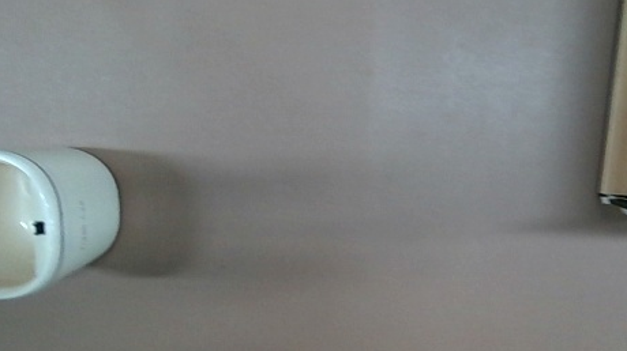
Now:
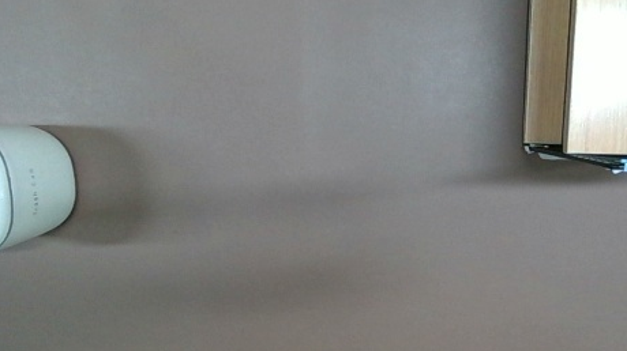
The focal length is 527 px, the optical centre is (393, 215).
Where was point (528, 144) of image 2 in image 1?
[605, 196]
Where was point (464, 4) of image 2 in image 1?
[546, 44]
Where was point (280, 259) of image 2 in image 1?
[332, 300]
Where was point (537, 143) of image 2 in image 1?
[616, 195]
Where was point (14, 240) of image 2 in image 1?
[61, 275]
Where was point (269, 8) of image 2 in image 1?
[340, 36]
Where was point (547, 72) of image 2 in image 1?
out of view
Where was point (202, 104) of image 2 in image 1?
[261, 133]
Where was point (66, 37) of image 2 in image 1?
[119, 55]
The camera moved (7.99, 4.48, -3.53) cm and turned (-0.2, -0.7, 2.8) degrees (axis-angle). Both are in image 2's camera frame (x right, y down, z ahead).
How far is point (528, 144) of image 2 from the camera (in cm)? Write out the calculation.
Same point in image 1: (605, 196)
Lens distortion: small
Corrected for the turn = (605, 196) rotated by (0.2, 0.7, -2.8) degrees = (611, 184)
Parallax in x = 611 - 528 = 83 px
Pixels from centre = 611 - 393 = 218 px
Depth = (focal length · move right - pixels from centre · move ahead) / parallax = (527 · 7.99 - 218 · (-3.53)) / 83 = (4210.73 - (-769.54)) / 83 = 4980.27 / 83 = 60.0 cm
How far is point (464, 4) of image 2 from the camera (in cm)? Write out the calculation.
Same point in image 1: (546, 44)
Lens distortion: small
Corrected for the turn = (546, 44) rotated by (0.2, 0.7, -2.8) degrees = (545, 34)
Parallax in x = 545 - 464 = 81 px
Pixels from centre = 545 - 393 = 152 px
Depth = (focal length · move right - pixels from centre · move ahead) / parallax = (527 · 7.99 - 152 · (-3.53)) / 81 = (4210.73 - (-536.56)) / 81 = 4747.29 / 81 = 58.6 cm
